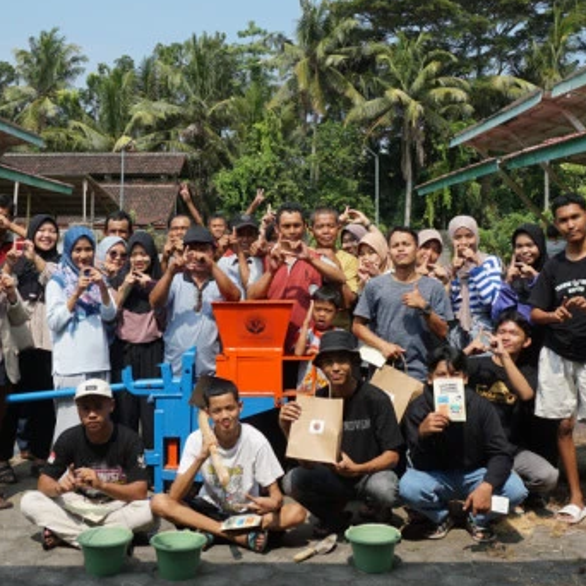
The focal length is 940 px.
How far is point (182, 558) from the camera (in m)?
4.754
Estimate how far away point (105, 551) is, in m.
4.820
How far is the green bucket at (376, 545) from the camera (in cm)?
483.2
